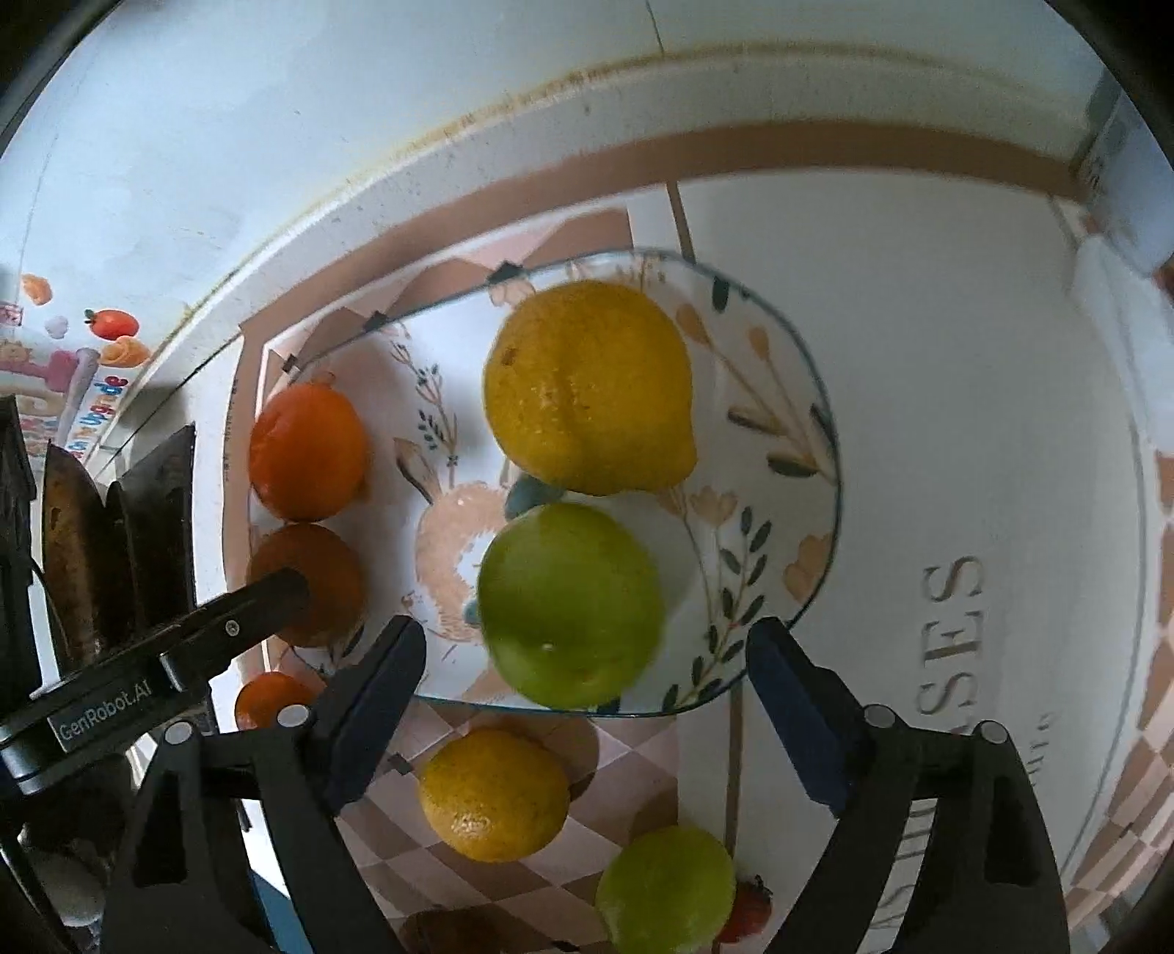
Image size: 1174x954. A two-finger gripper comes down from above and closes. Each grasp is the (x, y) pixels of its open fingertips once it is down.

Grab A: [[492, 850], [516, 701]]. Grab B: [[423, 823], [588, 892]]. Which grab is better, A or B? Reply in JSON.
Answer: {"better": "A", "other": "misses"}

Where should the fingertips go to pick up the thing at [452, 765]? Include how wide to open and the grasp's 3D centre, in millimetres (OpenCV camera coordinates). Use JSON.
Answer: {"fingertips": [[437, 721], [580, 847]], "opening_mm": 79, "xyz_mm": [-31, 116, 154]}

